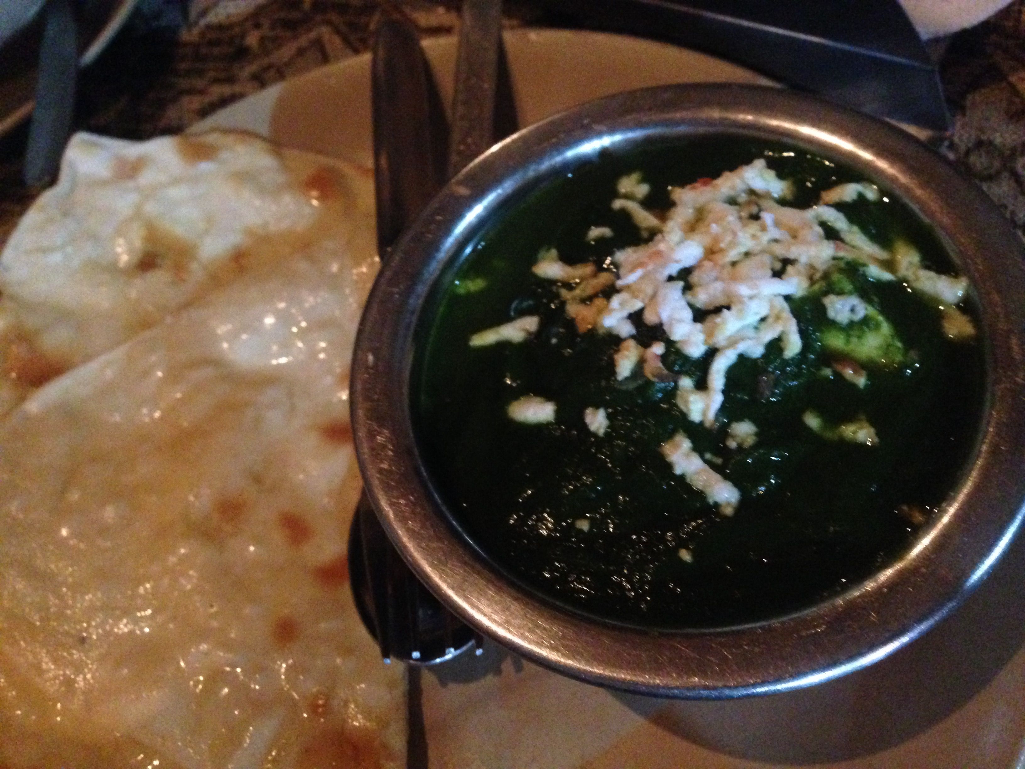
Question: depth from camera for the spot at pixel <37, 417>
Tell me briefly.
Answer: The camera is 26.7 centimeters from the spot at pixel <37, 417>.

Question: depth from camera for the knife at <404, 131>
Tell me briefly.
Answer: The camera is 27.9 centimeters from the knife at <404, 131>.

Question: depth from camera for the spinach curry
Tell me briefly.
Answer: The camera is 21.8 centimeters from the spinach curry.

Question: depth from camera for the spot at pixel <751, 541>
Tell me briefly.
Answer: The camera is 20.6 centimeters from the spot at pixel <751, 541>.

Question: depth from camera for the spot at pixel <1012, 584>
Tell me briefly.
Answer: The camera is 21.7 centimeters from the spot at pixel <1012, 584>.

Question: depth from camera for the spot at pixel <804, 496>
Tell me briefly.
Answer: The camera is 20.8 centimeters from the spot at pixel <804, 496>.

